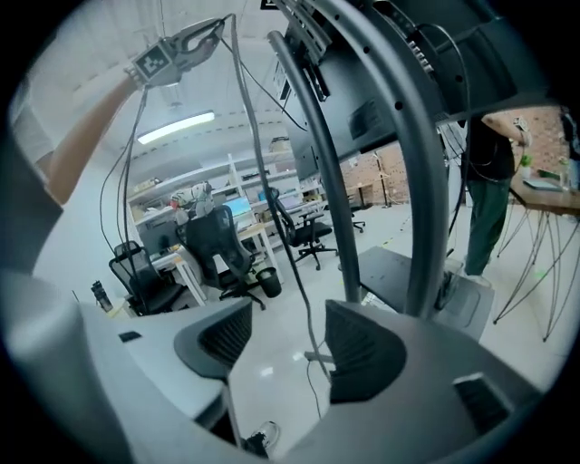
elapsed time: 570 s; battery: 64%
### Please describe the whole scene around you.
You are in a bright room with a pale floor, several black office chairs and shelves full of items along the back. A large screen on a curved stand rises in front of you, with cables hanging nearby. Someone's arm reaches in from the left, and a person in green trousers stands by a wooden table on the right.

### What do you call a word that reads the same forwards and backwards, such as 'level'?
A word like that is called a palindrome.

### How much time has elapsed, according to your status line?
570 s

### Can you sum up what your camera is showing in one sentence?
A fisheye view of a workshop-like office shows gripper jaws in front, a large screen on a dark curved stand, office chairs, shelves and people nearby.

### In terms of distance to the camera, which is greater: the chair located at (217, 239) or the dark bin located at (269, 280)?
The dark bin.

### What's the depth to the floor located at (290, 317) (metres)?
About 1.07 m.

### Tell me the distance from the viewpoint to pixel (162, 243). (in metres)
About 1.77 m.

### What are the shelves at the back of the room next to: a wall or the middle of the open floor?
A wall

